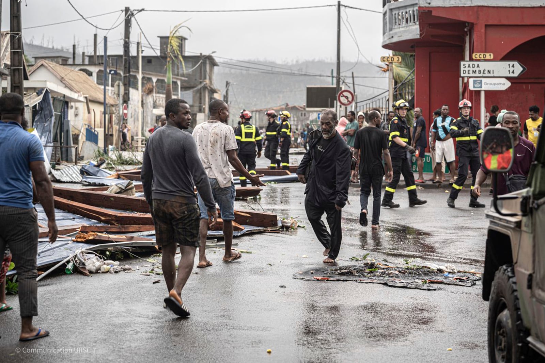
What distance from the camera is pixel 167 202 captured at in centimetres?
602

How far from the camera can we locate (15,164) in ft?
17.0

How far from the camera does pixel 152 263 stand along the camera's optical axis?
8203 millimetres

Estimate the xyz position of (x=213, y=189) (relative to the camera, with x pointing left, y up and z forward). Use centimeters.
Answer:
(69, -10, 816)

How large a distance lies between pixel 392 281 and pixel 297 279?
99cm

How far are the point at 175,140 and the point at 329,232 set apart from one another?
5.50m

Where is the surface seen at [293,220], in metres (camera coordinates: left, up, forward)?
(-0.34, -0.65, 11.71)

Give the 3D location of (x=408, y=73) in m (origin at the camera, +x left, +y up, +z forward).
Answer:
(-5.86, 4.65, 30.16)

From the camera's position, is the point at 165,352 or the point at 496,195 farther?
the point at 165,352

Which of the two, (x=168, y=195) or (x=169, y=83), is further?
(x=169, y=83)

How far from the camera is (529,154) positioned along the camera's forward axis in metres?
7.41

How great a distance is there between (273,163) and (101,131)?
2713 cm

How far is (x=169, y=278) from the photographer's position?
20.3ft

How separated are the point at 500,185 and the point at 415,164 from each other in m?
14.7

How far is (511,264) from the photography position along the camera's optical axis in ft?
13.8

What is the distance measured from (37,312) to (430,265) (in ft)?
14.7

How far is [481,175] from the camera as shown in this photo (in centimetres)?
816

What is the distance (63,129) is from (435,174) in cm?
1623

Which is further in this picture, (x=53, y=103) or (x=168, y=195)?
(x=53, y=103)

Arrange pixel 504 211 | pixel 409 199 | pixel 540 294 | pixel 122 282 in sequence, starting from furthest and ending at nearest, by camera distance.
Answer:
pixel 409 199, pixel 122 282, pixel 504 211, pixel 540 294

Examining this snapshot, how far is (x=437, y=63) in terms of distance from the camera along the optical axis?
24797 mm

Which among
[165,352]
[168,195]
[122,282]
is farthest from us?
[122,282]

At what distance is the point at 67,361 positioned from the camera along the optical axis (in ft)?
15.4
